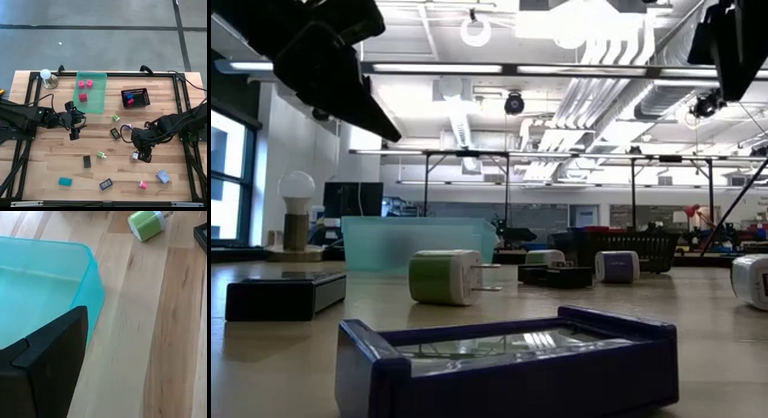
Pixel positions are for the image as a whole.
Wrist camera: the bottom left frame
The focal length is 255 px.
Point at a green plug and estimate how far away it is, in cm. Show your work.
Location: (147, 220)
Edges: (133, 231), (163, 212)
Apparent size = √((163 − 133)² + (231 − 212)²) = 36 px
Physical size ≈ 4.0 cm
Distance = focal length × physical size ÷ apparent size = 255 × 4.0 ÷ 36 = 28.3 cm
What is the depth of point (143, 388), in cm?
22.9
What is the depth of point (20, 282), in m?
0.33
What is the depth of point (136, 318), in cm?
26.4
